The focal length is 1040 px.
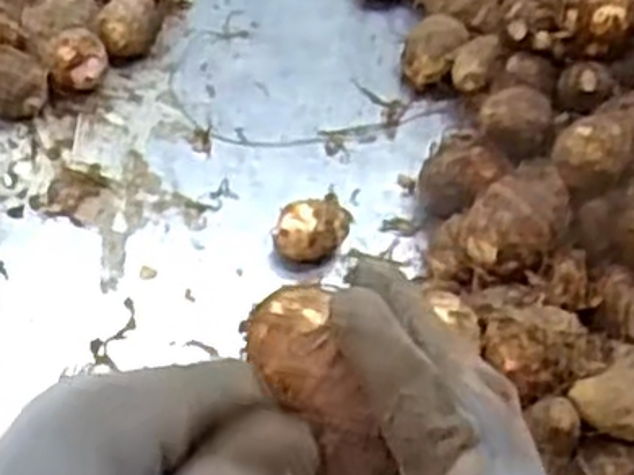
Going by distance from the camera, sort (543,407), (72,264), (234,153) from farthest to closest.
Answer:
(234,153), (72,264), (543,407)

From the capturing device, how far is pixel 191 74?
683mm

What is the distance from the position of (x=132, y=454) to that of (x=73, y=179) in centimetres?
38.1

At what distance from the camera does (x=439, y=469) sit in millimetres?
266

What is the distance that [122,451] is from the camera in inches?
10.30

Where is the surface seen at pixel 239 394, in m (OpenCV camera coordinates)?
(-0.021, 0.043, 0.279)

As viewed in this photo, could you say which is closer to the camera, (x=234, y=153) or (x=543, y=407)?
(x=543, y=407)

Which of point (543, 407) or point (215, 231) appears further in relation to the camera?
point (215, 231)

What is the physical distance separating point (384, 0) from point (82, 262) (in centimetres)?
29.3

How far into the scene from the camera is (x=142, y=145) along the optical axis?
0.645 metres

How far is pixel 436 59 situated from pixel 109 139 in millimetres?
214

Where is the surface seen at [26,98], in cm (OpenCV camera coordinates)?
(-17.8, -8.5, 62.6)

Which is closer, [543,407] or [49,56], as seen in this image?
[543,407]

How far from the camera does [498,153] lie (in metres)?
0.606

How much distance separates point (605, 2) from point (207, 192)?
25.1 cm

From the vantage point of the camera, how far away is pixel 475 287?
56.4 centimetres

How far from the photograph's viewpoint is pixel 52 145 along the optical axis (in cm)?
63.1

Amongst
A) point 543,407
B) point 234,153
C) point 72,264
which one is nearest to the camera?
point 543,407

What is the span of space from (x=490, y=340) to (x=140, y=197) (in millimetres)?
227

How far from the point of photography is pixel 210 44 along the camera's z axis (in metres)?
0.698

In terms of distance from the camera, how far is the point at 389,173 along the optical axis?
2.154 feet

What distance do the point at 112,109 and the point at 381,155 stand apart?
17.2cm

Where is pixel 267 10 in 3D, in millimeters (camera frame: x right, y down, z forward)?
(-35, -156, 723)
